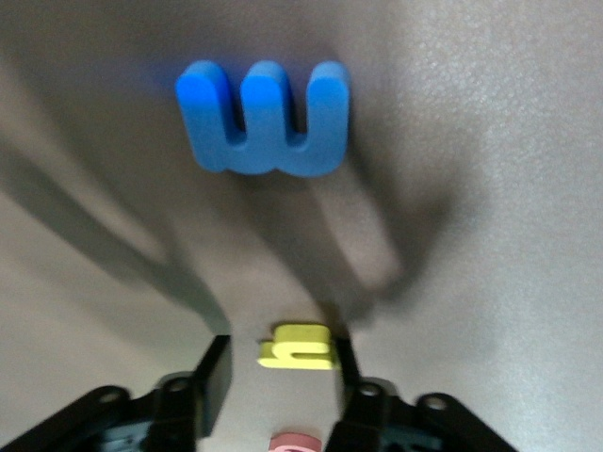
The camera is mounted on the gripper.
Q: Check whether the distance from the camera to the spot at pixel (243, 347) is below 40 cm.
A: Yes
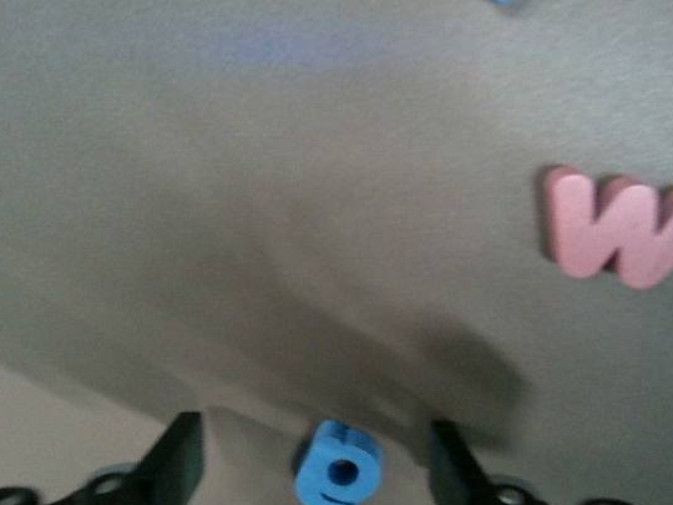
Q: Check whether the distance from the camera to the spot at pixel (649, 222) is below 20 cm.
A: Yes
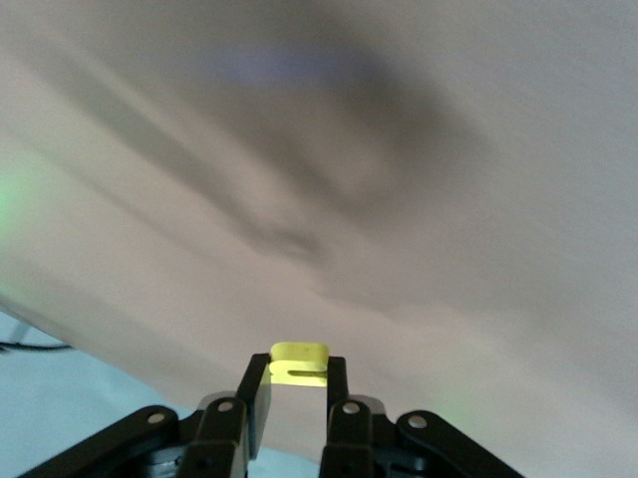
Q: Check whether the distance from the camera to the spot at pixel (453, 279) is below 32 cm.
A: Yes
